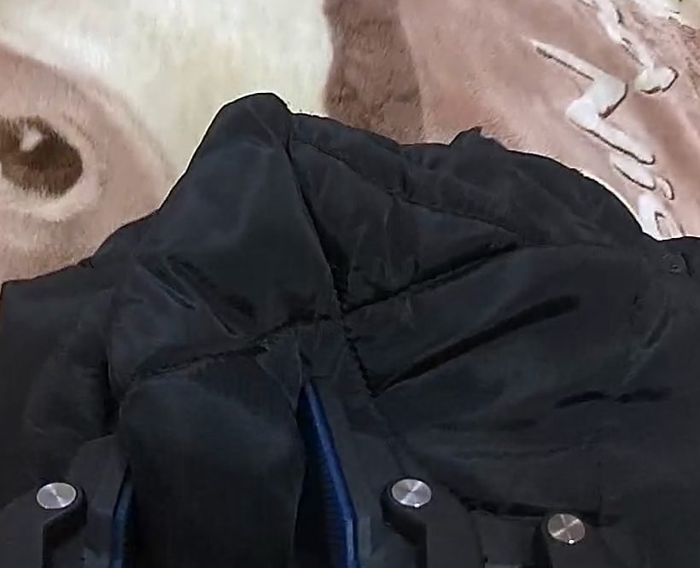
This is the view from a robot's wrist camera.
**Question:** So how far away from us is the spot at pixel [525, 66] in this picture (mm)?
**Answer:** 345 mm

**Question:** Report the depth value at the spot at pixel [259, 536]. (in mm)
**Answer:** 95 mm

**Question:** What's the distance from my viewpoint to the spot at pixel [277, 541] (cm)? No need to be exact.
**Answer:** 10 cm

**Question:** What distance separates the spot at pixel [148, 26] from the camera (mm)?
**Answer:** 202 mm

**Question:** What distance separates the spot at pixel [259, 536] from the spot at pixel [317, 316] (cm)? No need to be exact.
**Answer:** 6 cm

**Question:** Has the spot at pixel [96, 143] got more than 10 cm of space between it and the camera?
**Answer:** yes

